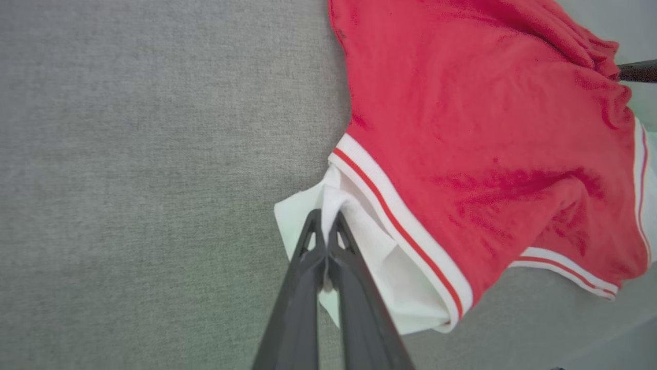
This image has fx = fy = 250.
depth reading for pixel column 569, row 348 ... 19 cm
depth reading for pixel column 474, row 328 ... 17 cm
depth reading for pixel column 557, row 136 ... 21 cm
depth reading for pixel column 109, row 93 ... 13 cm
